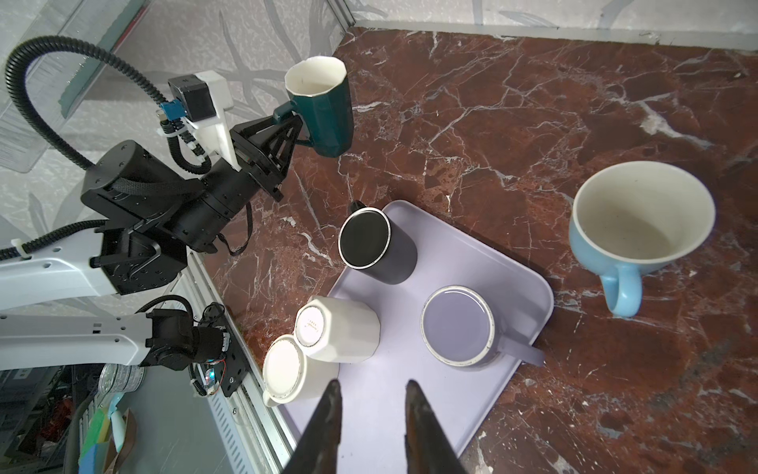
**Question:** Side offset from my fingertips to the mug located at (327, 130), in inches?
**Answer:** left by 2.5 inches

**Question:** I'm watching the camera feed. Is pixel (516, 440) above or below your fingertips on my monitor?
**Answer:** below

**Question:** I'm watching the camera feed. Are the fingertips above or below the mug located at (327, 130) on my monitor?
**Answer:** below

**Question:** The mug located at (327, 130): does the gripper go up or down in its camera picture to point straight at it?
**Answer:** up

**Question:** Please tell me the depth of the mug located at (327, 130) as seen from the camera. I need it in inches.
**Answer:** 14.9 inches

